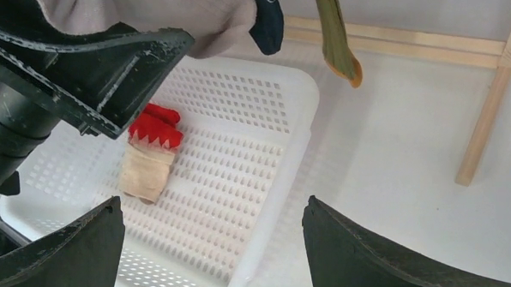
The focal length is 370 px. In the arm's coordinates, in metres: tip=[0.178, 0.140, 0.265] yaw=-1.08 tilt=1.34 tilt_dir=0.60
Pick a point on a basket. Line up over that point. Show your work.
Basket: pixel (305, 127)
Where the gripper would land: (323, 276)
Error right in the image ≈ 0.013 m (measured in the arm's xy plane; from this camera angle, the point appears left of the landing spot)
Error up in the image ≈ 0.116 m
Image right, in the arm's axes = (cos(yaw), sin(yaw)) = (cos(-1.08), sin(-1.08)) = (0.471, -0.882)
Image up, in the arm's axes = (-sin(yaw), cos(yaw)) = (0.882, 0.471)
Move = error right × image right + error up × image up = 0.013 × (0.471, -0.882) + 0.116 × (0.882, 0.471) = (0.108, 0.043) m
New position = tip + move = (0.178, 0.140) + (0.108, 0.043) = (0.286, 0.183) m
Distance to move = √(0.108² + 0.043²) = 0.116 m
Lined up before moving (within 0.02 m)? 0.116 ≥ 0.02, so no
